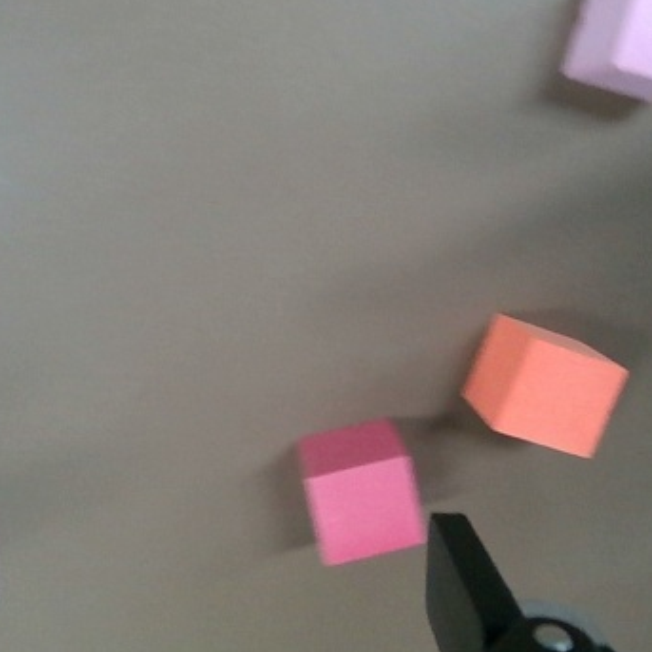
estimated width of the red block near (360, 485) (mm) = 64
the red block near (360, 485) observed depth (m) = 0.431
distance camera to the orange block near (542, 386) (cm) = 42.2
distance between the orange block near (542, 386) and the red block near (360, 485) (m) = 0.120
